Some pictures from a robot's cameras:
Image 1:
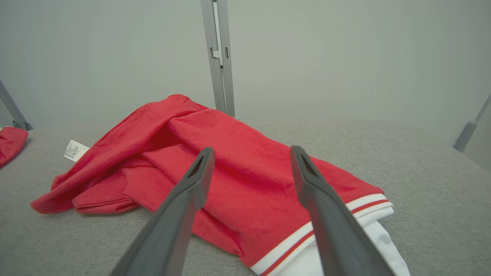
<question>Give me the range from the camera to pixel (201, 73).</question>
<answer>0.699 m.</answer>
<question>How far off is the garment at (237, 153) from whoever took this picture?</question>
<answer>0.250 m.</answer>
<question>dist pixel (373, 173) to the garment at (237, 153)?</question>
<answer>0.207 m.</answer>
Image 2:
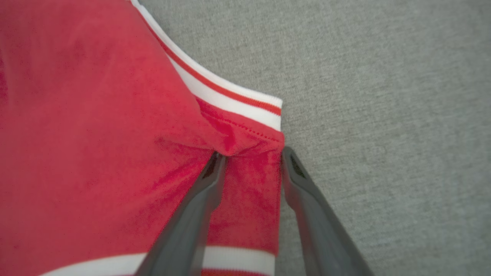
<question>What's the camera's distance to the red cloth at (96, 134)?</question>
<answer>0.109 m.</answer>
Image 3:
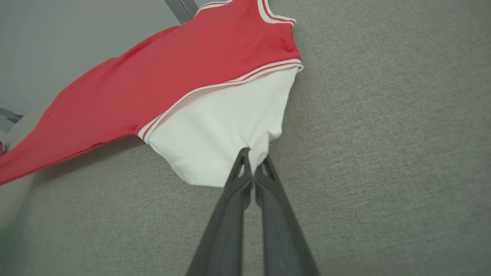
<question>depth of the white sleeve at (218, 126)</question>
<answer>0.172 m.</answer>
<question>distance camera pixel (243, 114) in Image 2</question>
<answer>0.102 m.</answer>
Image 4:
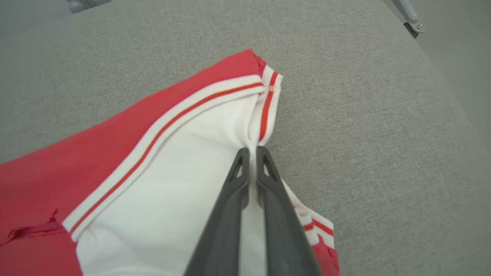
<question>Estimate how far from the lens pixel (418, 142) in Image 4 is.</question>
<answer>0.172 m.</answer>
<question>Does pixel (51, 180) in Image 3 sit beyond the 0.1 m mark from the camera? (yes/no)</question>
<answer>Yes.</answer>
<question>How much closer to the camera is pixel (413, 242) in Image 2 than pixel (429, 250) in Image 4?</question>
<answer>0.061 m.</answer>
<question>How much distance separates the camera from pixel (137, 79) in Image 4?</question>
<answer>0.197 m.</answer>
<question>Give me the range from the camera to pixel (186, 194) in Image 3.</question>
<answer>0.175 m.</answer>
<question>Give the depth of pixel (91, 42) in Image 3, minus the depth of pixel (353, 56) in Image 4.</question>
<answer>0.398 m.</answer>
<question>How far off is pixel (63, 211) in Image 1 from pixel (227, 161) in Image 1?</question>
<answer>0.225 m.</answer>
